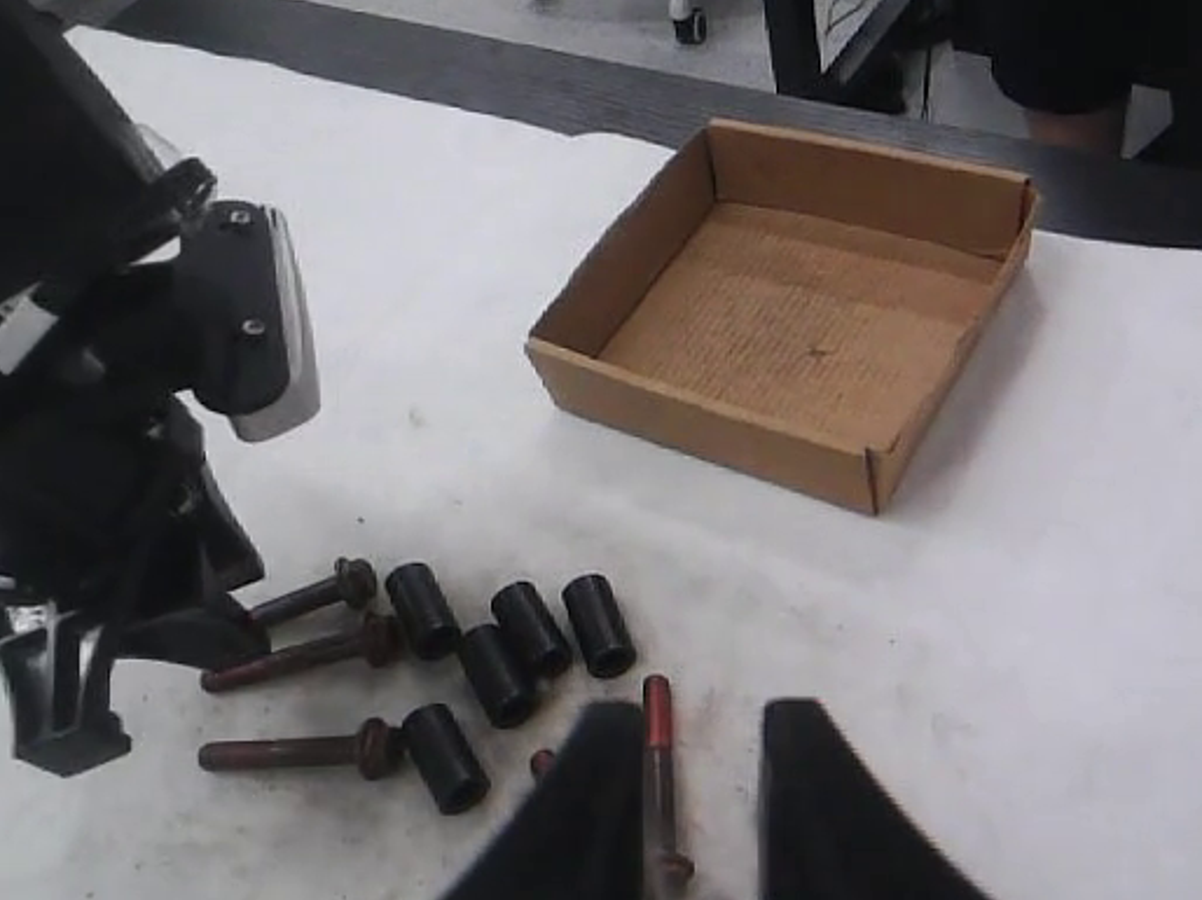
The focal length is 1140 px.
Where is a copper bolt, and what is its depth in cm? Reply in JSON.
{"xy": [672, 866], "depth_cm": 34.1}
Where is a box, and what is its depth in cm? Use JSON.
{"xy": [777, 316], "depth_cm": 49.5}
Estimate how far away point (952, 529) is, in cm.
41.3
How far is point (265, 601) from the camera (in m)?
0.445
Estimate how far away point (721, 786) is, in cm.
36.7
